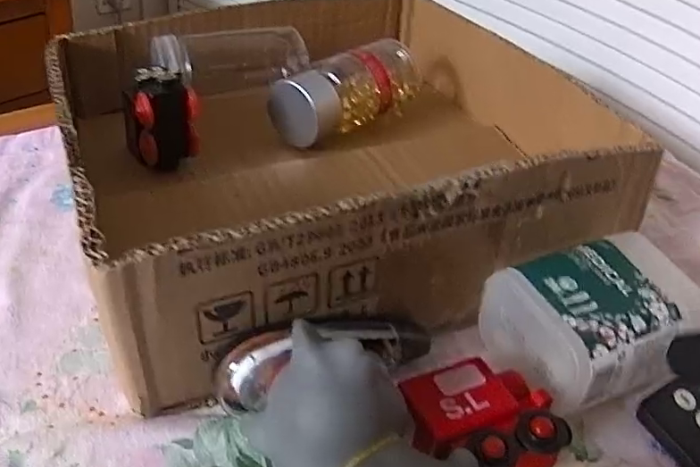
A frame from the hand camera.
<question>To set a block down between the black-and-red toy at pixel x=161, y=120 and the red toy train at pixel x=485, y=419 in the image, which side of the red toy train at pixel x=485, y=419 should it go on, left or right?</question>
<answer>left</answer>
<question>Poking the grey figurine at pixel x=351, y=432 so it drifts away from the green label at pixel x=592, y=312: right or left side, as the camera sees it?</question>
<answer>right</answer>
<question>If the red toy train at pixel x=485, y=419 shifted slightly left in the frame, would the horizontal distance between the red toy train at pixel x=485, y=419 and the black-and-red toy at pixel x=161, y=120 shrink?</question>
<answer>yes</answer>
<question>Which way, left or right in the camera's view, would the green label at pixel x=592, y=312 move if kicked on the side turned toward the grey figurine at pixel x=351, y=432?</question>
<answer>right</answer>
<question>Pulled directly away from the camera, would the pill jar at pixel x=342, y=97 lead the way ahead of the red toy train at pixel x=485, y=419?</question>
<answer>yes</answer>
